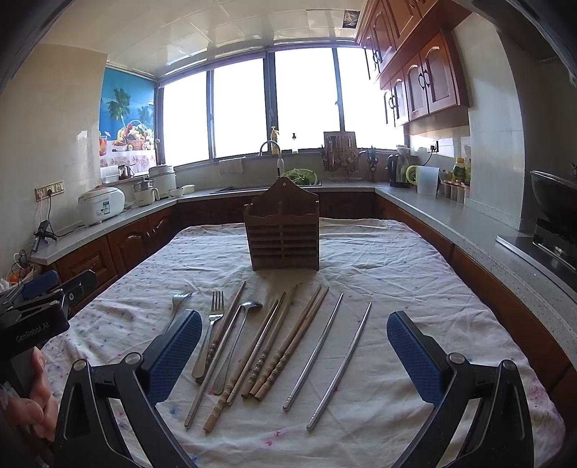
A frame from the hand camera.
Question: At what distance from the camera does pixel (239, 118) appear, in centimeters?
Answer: 192.0

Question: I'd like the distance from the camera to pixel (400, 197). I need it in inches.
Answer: 37.0

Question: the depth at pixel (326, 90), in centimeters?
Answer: 172.5

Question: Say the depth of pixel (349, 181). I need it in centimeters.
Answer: 157.2

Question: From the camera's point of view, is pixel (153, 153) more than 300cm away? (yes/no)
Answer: no

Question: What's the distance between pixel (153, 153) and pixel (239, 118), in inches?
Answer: 41.2

